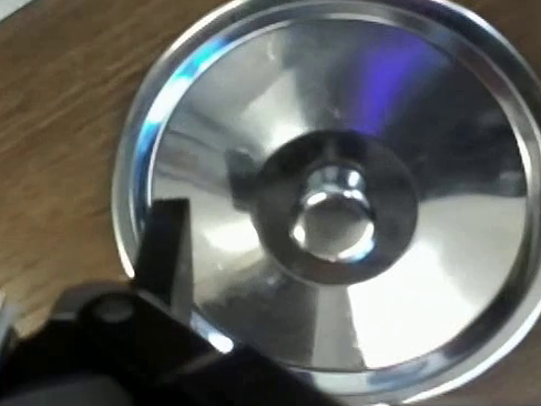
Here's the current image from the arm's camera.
In terms of distance to the camera, which is greater: the spot at (79, 393) or the spot at (220, 112)? Return JSON. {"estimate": "spot at (220, 112)"}
Let me check the distance from the spot at (220, 112) to the spot at (79, 393). Answer in inches. Return JSON. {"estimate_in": 3.4}
Where along the depth axis is the spot at (383, 252), counting from the camera, in inches? Return JSON. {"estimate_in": 7.1}
Using depth, how far is the spot at (94, 122) from the spot at (481, 43), in inches? Return JSON. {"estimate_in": 3.4}
From the camera, how far is the spot at (342, 58), in inches? Return JSON. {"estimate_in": 6.7}
